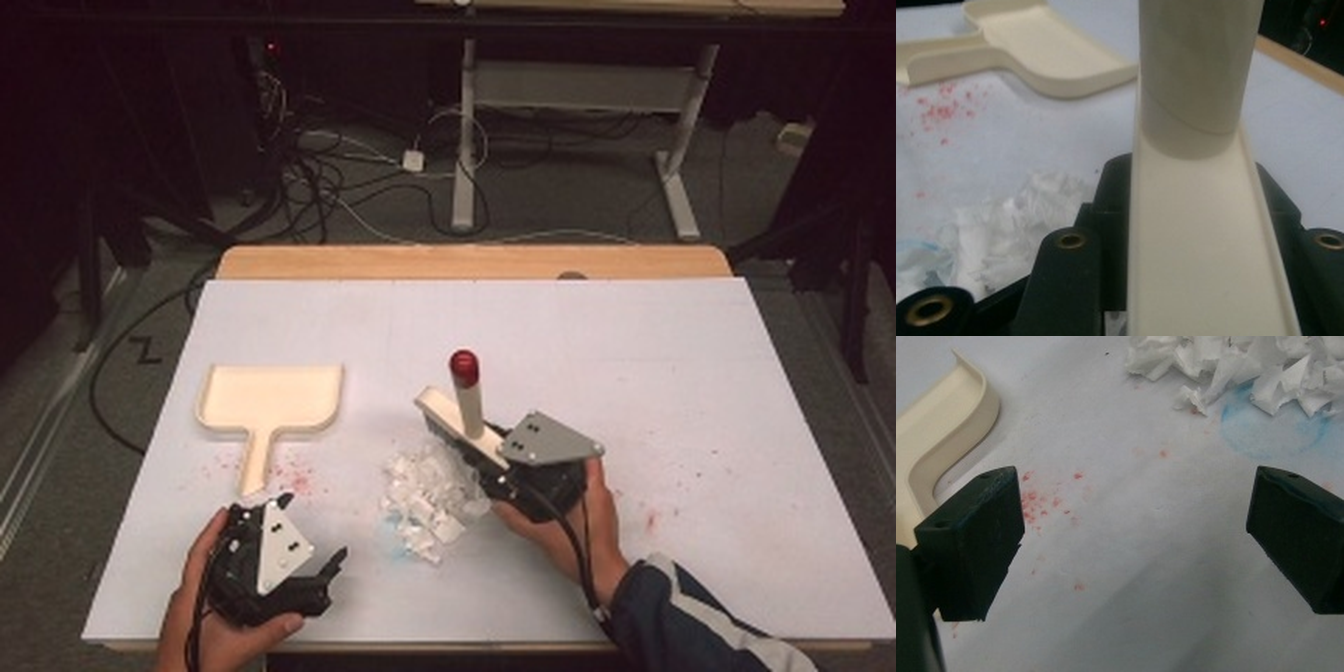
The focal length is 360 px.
Looking through the camera, the scraps @ (x=1009, y=224) are about 0.191 metres away.
In the depth comparison of the surface at (x=934, y=302) and the surface at (x=966, y=130), the closer one is the surface at (x=934, y=302).
The camera is separated from the surface at (x=1286, y=2) by 1.444 metres.
The image puts the surface at (x=1055, y=116) at a depth of 0.266 metres.
The segment joining the surface at (x=1096, y=96) and the scraps @ (x=1009, y=224) has a length of 0.137 metres.
distance from the surface at (x=934, y=302) to the surface at (x=1286, y=2) is roughly 1.715 metres
From the viewpoint of this photo, the surface at (x=1060, y=174) is 0.222 metres away.
